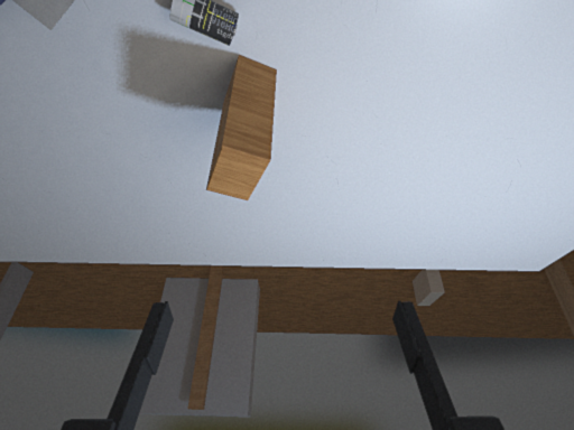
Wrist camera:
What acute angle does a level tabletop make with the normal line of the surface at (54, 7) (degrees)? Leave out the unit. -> 90
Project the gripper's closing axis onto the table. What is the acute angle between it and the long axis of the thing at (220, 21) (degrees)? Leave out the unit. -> 24
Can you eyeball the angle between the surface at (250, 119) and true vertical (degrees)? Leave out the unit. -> 0
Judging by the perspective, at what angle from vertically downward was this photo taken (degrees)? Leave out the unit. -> 57
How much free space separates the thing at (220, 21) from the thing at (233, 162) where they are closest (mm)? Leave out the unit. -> 17
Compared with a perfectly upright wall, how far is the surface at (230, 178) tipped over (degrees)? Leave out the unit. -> 90
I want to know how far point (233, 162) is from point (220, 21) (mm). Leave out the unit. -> 115
